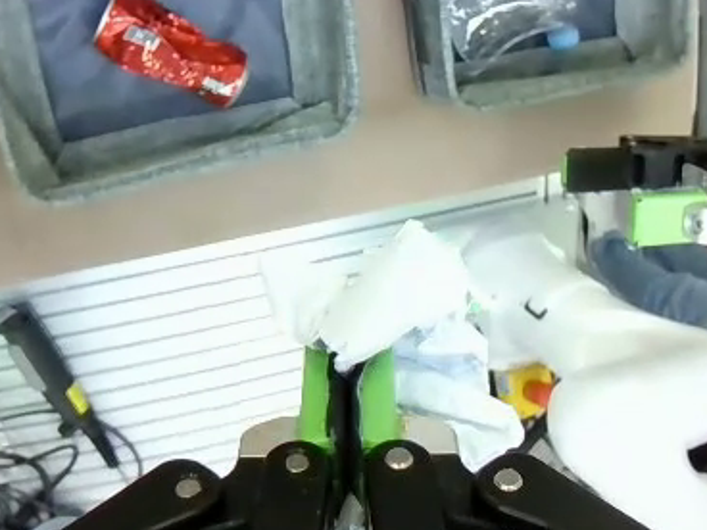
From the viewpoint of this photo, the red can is 0.529 m away.
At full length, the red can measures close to 0.124 m.
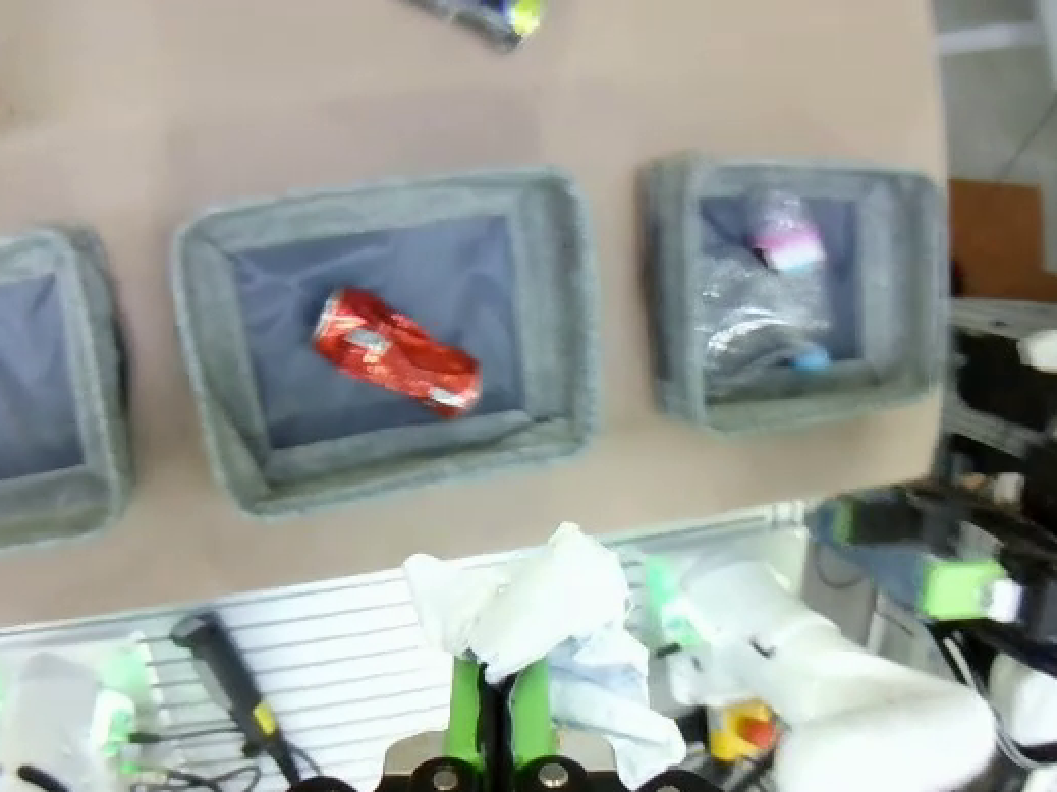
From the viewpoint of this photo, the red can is 0.519 m away.
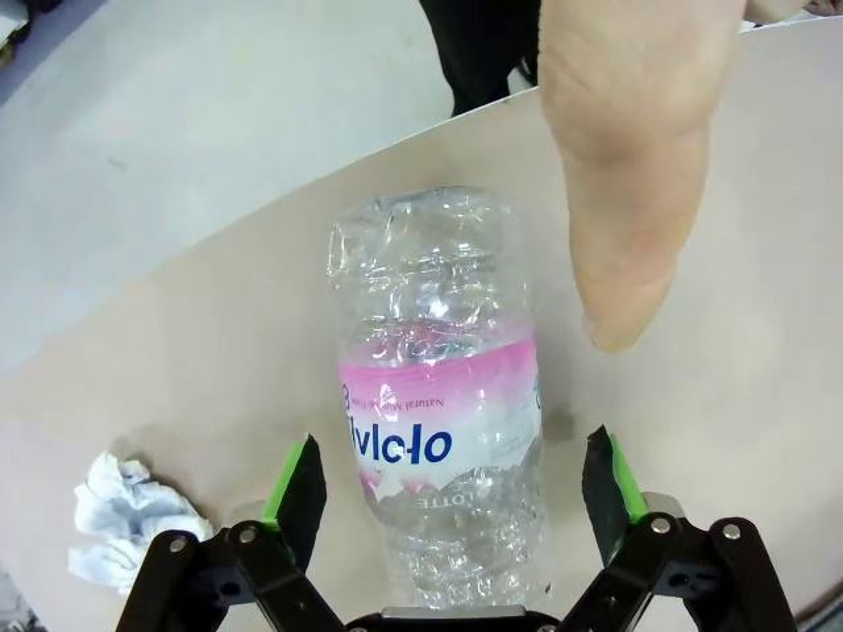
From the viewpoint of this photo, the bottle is 0.100 m away.
